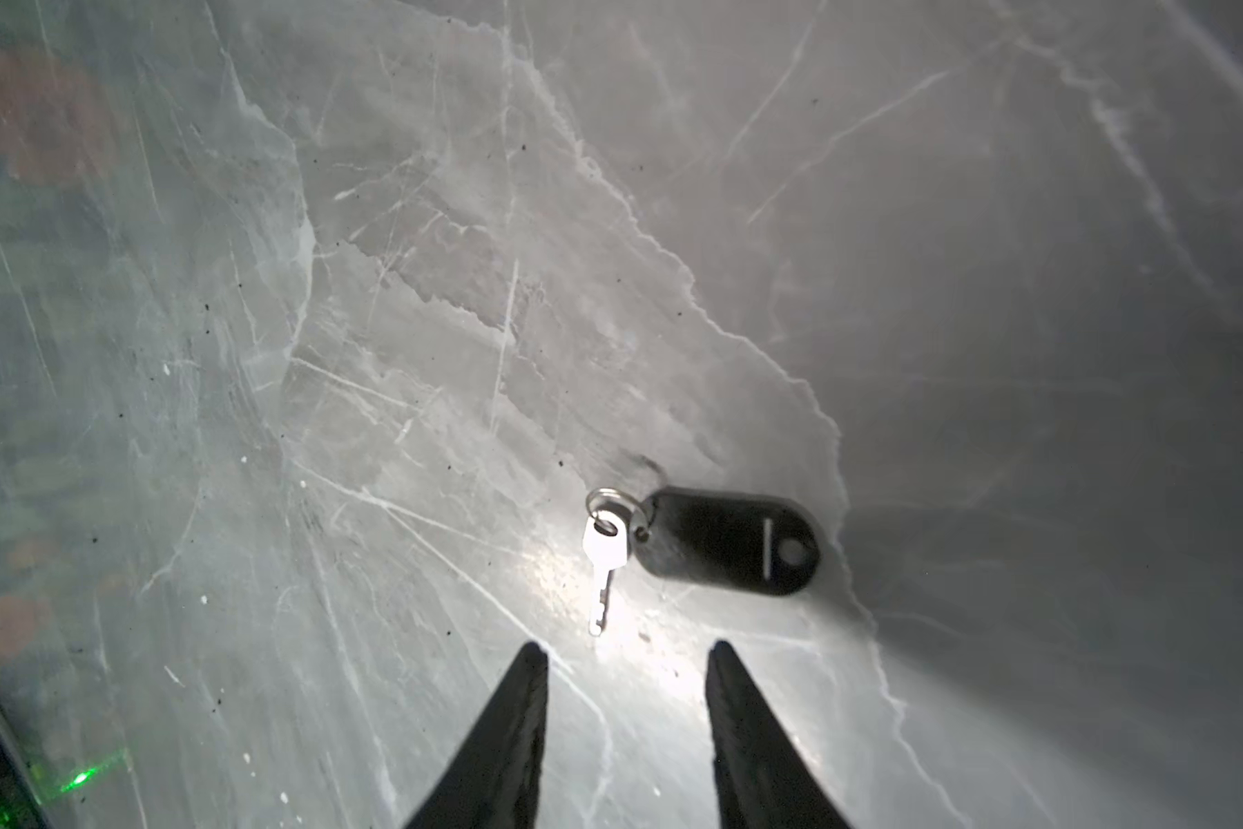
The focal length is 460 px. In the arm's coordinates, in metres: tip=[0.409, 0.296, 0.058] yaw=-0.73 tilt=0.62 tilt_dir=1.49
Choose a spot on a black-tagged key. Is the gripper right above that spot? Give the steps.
Black-tagged key: at (688, 537)
Going straight down, the gripper lands at: (671, 596)
Error right in the picture ≈ 0.006 m
Error up in the picture ≈ 0.016 m
Picture right, in the arm's axes = (cos(yaw), sin(yaw)) = (cos(-0.73), sin(-0.73)) = (0.745, -0.667)
Picture up, in the arm's axes = (-sin(yaw), cos(yaw)) = (0.667, 0.745)
Move = error right × picture right + error up × picture up = 0.006 × (0.745, -0.667) + 0.016 × (0.667, 0.745) = (0.015, 0.008) m
New position = tip + move = (0.409, 0.296) + (0.015, 0.008) = (0.424, 0.304) m
Distance to move = √(0.015² + 0.008²) = 0.017 m
Lined up (within 0.02 m)? 0.017 < 0.02, so yes
